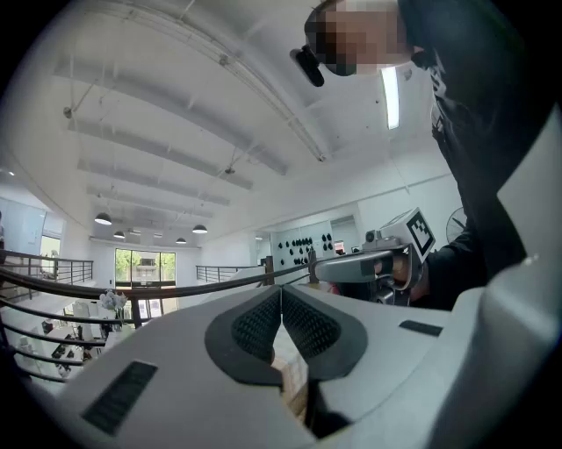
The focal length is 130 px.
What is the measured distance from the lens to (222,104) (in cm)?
171.6

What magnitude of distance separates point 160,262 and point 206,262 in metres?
2.730

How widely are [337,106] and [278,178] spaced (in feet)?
8.365

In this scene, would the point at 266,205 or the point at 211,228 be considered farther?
the point at 211,228

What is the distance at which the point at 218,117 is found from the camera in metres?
1.928

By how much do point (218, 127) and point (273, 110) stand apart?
1101 mm

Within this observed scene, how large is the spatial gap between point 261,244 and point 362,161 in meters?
5.268

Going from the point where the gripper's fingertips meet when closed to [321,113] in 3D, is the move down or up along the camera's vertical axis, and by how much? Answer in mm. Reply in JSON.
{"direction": "up", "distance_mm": 2031}

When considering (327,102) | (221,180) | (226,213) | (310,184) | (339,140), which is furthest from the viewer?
(226,213)

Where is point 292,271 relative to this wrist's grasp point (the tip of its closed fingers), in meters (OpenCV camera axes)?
(0.205, 0.805, 2.133)

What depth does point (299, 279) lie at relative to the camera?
233.4cm

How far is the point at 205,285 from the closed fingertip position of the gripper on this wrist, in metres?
1.300

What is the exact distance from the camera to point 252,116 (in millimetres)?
2042

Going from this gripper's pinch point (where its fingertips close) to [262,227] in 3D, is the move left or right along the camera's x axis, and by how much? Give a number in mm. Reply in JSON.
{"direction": "left", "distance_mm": 604}

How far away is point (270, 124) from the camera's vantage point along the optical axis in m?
2.249

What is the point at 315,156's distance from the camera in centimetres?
289.1

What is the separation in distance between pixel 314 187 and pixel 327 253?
264.6 centimetres

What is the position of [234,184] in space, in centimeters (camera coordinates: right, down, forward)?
(-148.9, -121.5, 403.9)

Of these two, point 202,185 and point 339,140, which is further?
point 202,185

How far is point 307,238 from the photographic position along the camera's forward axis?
523.7 cm

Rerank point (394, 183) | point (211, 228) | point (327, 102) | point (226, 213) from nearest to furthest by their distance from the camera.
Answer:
1. point (327, 102)
2. point (394, 183)
3. point (226, 213)
4. point (211, 228)

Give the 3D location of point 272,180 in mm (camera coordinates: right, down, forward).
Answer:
(-257, -1362, 4154)

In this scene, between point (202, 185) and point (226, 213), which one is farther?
point (226, 213)

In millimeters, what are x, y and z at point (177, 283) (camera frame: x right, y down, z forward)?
(-5693, 3402, 5919)

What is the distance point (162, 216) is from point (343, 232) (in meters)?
9.627

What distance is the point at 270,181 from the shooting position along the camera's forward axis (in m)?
4.230

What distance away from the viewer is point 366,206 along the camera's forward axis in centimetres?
244.7
